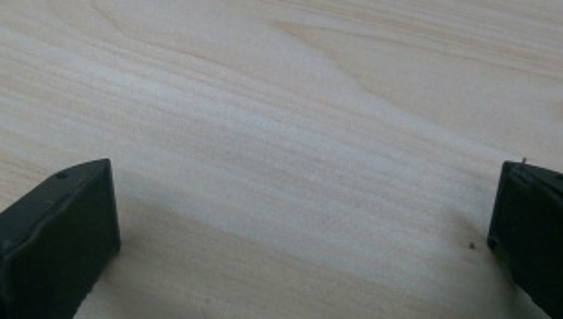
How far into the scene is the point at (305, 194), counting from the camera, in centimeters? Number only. 10.6
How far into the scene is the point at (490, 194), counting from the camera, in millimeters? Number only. 108
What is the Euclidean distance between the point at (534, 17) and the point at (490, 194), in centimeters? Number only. 7.1
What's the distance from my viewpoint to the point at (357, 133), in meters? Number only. 0.115
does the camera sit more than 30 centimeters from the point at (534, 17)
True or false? False.
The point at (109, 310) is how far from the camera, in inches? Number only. 3.6
